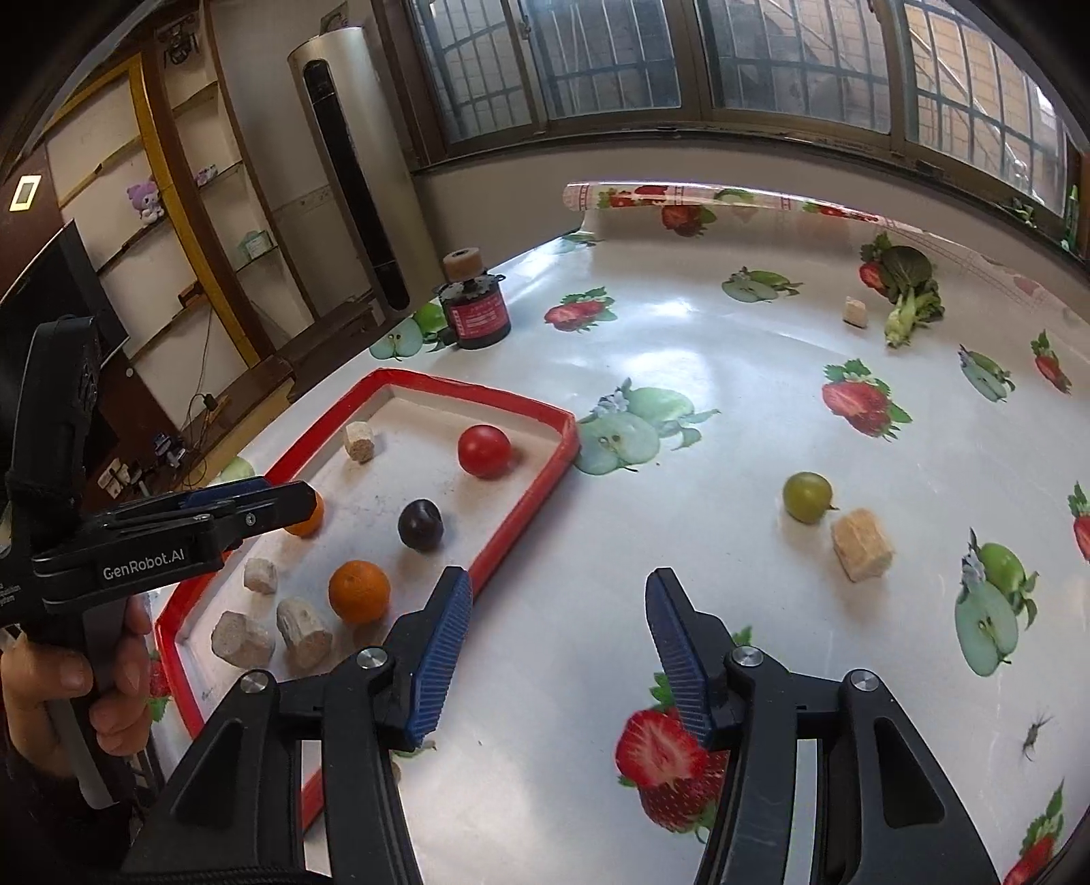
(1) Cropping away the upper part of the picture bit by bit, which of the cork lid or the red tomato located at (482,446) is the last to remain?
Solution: The red tomato.
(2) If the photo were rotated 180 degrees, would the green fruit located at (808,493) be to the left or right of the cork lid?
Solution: Left.
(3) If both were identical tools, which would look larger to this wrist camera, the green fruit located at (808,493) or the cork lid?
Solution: The green fruit.
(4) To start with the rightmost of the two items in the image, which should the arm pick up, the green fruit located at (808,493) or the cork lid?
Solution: The green fruit.
